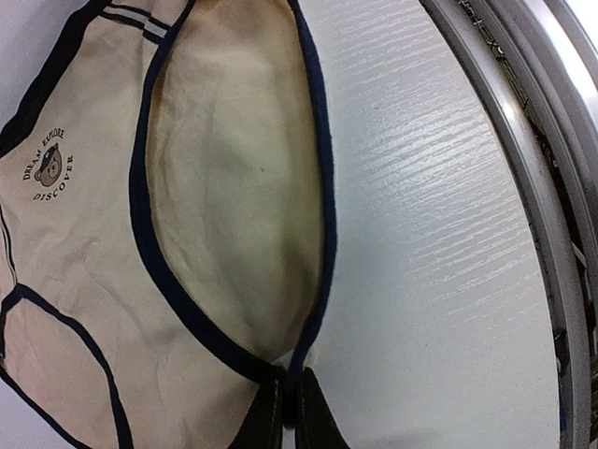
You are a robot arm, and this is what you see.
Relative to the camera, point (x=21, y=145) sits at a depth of 13.8 cm.
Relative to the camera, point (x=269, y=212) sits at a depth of 9.8 cm.
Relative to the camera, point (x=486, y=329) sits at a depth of 8.3 cm.
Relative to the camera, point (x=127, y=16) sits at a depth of 12.1 cm.
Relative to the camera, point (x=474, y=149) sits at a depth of 8.5 cm.
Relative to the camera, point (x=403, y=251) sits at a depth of 9.1 cm.
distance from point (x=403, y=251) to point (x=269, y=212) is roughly 4.2 cm
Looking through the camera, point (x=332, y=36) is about 9.7 cm away.
